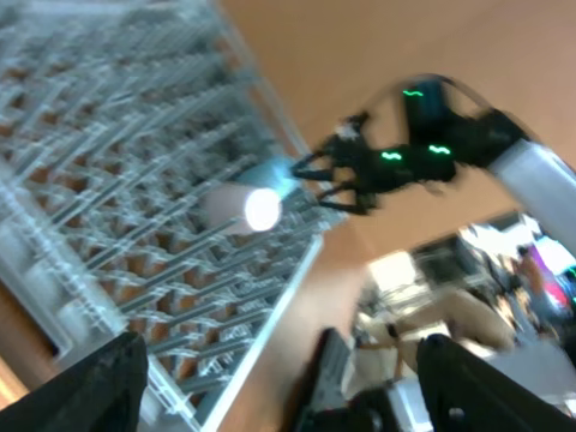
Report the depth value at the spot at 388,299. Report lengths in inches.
about 121.7 inches
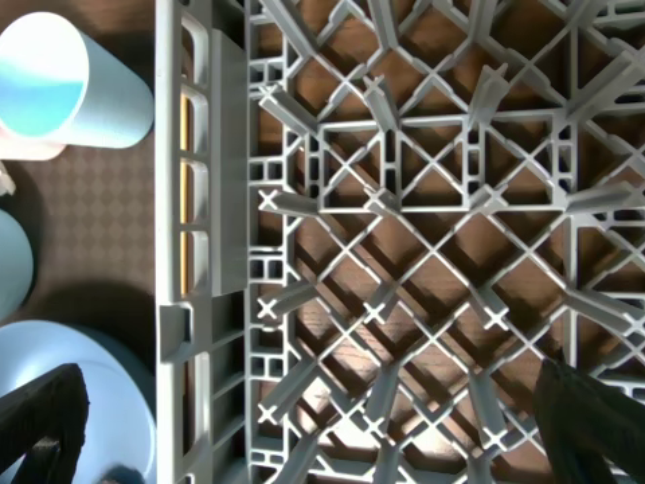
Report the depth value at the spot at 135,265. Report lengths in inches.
about 13.2 inches
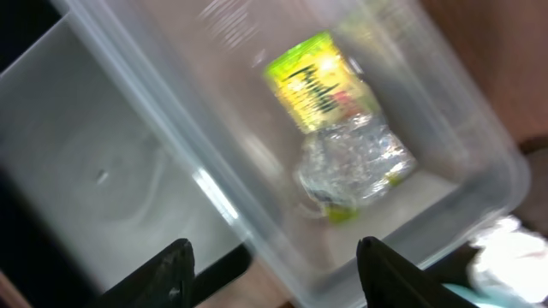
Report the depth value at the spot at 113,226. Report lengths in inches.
about 9.9 inches
